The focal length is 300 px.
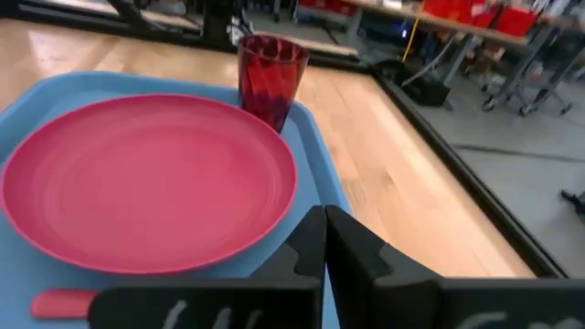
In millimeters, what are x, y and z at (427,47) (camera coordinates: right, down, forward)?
(1536, -1363, 3388)

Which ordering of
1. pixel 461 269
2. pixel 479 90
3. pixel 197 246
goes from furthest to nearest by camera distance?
pixel 479 90
pixel 461 269
pixel 197 246

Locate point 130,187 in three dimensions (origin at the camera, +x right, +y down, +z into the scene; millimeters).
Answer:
(-149, 19, 269)

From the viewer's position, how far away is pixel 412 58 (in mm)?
3483

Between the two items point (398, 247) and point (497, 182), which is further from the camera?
point (497, 182)

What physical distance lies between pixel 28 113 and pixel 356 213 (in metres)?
0.37

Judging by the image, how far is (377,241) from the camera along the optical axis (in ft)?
0.24

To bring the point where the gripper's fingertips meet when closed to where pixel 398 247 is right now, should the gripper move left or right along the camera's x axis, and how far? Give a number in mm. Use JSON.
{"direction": "right", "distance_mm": 95}

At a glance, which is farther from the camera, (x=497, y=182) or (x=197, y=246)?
(x=497, y=182)

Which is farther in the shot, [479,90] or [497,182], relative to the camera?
[479,90]

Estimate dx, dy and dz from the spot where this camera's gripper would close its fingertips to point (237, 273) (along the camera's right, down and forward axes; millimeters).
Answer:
(-56, 68, 129)

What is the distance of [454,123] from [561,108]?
2178 mm

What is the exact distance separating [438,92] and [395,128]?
263.9cm

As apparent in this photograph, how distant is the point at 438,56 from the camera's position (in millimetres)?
3130

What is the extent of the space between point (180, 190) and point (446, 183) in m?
0.34

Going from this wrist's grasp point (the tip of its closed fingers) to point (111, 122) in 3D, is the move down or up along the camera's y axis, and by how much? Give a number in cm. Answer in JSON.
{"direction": "up", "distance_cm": 6.7}

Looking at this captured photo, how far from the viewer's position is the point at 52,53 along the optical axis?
1.485ft

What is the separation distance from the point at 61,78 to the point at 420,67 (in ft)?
11.32

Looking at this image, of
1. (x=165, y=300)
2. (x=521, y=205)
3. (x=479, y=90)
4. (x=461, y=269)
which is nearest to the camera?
(x=165, y=300)

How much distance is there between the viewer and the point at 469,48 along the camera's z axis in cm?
284.2

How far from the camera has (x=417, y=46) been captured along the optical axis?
344.1cm

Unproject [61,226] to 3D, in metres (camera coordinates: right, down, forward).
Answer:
(-0.174, 0.045, 0.219)

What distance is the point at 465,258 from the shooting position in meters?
0.31

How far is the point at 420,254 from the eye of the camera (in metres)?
0.30

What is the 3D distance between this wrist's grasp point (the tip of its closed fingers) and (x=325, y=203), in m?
0.21

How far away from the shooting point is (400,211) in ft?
1.13

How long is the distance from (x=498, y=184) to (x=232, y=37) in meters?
2.21
